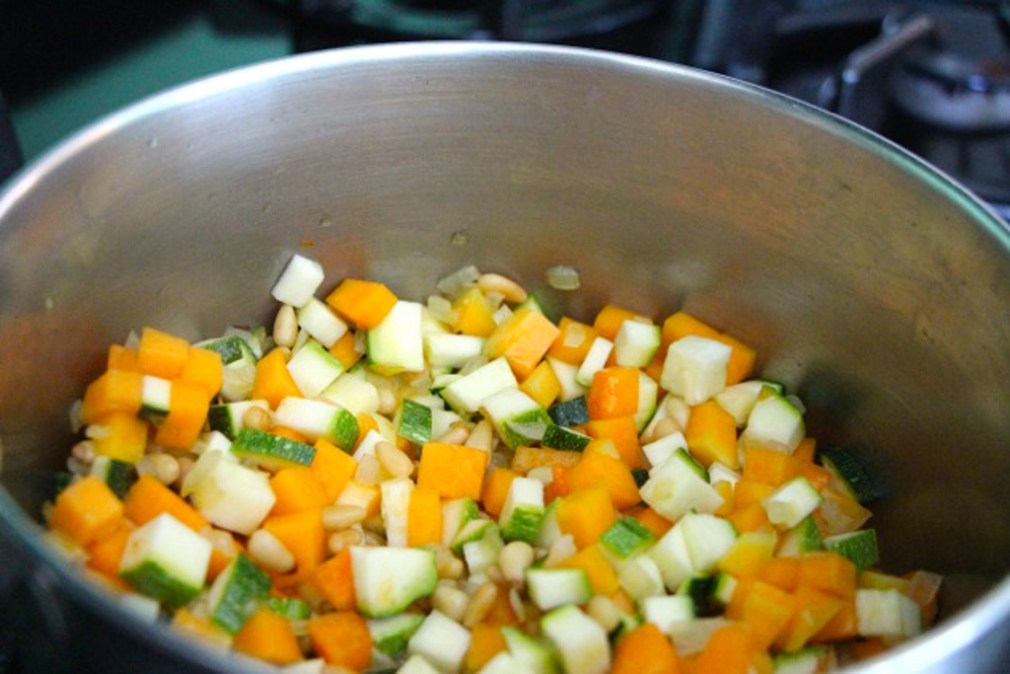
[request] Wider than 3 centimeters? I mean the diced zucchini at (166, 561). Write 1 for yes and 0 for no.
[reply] 0
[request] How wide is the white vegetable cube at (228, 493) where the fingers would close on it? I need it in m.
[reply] 0.012
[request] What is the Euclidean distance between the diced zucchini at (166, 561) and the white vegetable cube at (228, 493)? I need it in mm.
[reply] 24
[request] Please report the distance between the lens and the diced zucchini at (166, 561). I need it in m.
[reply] 0.267
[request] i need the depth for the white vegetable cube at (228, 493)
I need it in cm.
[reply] 28.8
